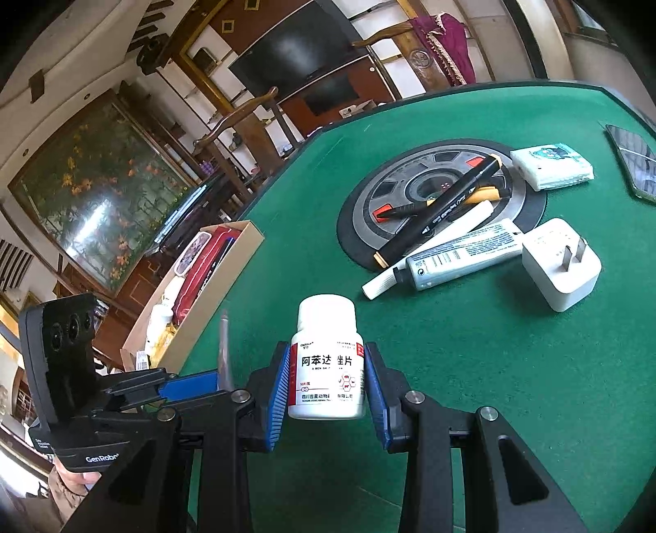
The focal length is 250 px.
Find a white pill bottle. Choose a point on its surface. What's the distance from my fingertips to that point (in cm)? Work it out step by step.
Where the fingertips would meet: pixel (326, 353), depth ≈ 12.9 cm
White pill bottle: pixel (327, 361), depth ≈ 9.9 cm
Forward = object depth - fingertip depth = 9.9 - 12.9 = -3.0 cm
Right of the fingertips ≈ 0.0 cm
Down from the fingertips ≈ -0.5 cm
Straight-line distance = √(forward² + right² + down²) = √((-3.0)² + 0.0² + (-0.5)²) = 3.0 cm
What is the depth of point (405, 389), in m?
0.083
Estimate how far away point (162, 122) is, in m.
2.418
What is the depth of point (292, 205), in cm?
39.9
